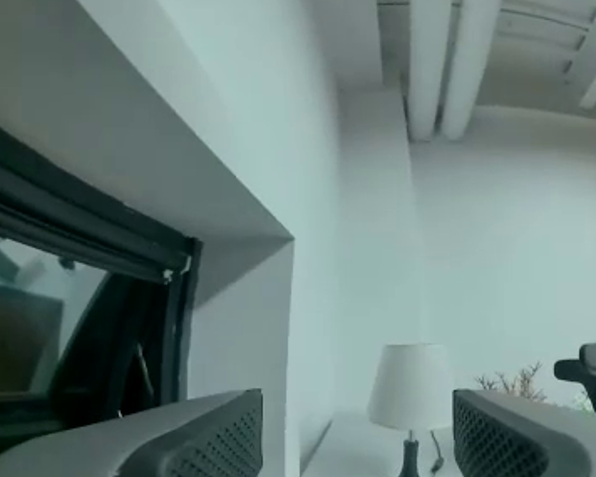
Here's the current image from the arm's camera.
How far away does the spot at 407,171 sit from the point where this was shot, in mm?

The camera is 1274 mm from the spot at 407,171.

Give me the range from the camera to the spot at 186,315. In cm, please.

Roughly 63.1 cm.

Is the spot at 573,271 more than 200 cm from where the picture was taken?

No

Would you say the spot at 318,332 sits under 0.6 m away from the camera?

No

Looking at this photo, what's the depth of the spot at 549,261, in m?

It's roughly 0.967 m from the lens.

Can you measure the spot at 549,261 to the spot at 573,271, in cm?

I get 17.2 cm.

